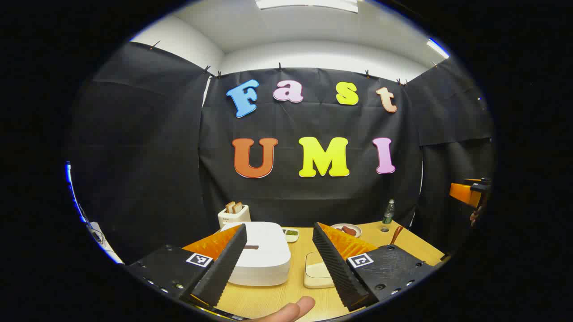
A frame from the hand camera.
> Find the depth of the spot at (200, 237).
It's 78.9 cm away.
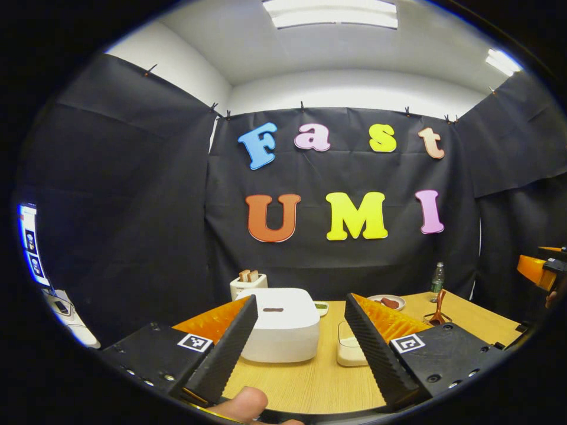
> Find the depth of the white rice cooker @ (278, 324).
It's 33.7 cm away.
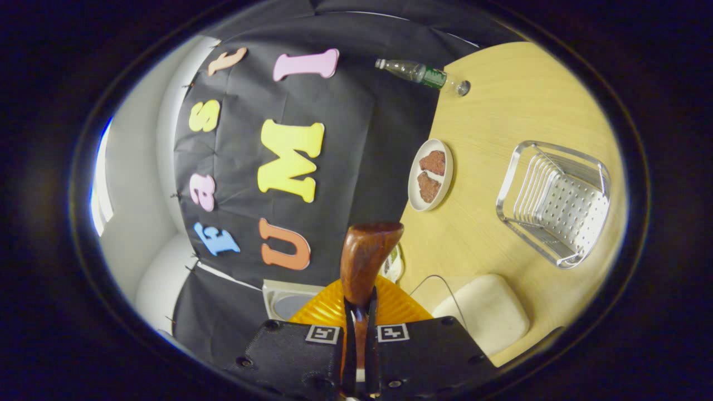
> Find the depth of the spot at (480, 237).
It's 23.5 cm away.
